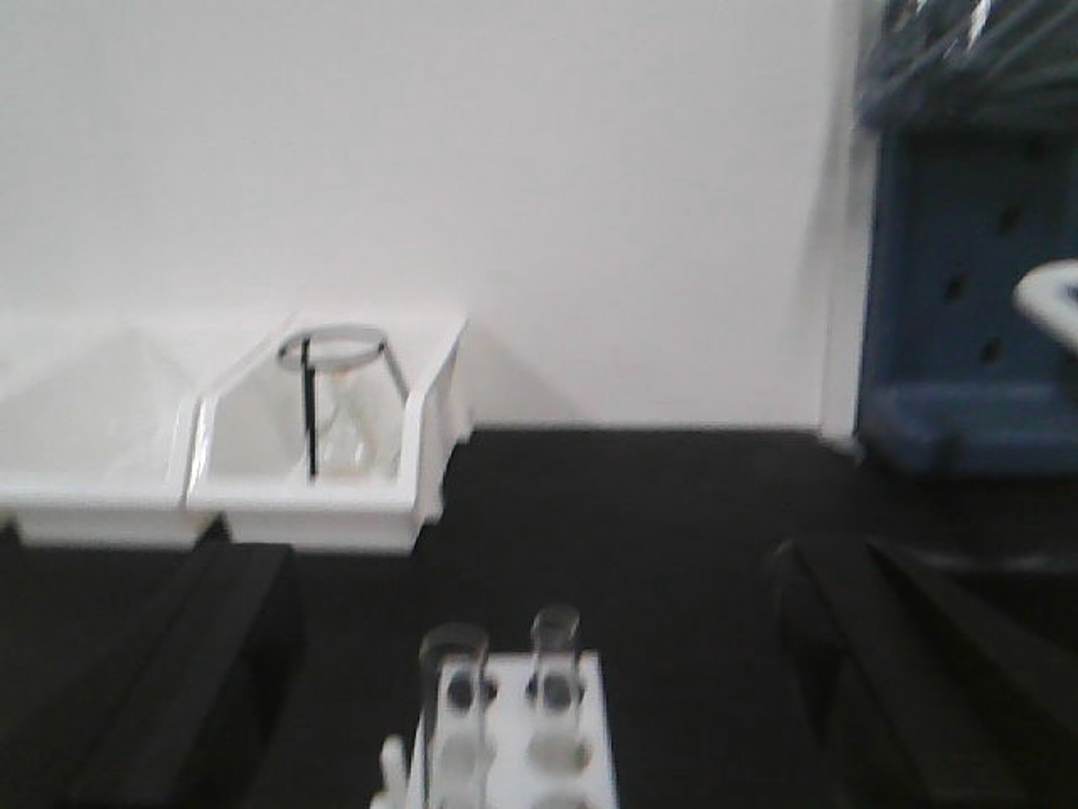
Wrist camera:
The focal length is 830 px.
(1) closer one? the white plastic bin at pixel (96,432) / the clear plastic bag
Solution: the clear plastic bag
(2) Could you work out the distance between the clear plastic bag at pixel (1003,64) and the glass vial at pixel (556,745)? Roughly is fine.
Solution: about 20 in
